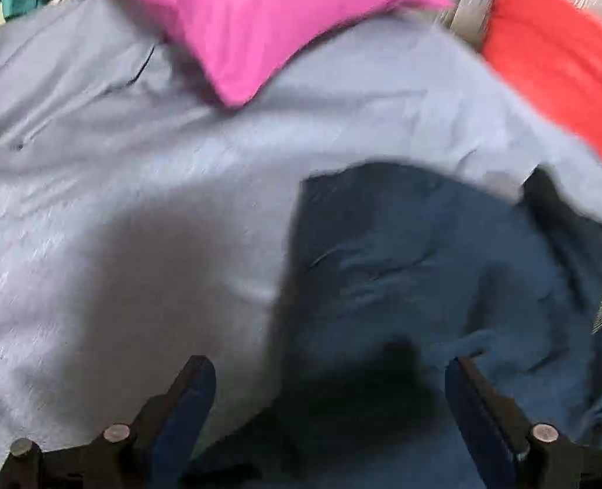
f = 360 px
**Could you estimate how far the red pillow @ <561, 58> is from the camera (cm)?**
49.5 cm

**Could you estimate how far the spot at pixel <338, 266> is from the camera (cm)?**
17.1 cm

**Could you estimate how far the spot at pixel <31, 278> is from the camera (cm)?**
16.8 cm

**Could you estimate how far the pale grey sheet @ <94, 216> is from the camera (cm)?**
20.0 cm

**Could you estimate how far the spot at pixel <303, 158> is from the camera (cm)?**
27.7 cm

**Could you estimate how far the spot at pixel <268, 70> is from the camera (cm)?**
25.8 cm

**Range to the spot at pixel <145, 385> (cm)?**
15.2 cm

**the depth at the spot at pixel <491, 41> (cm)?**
53.1 cm

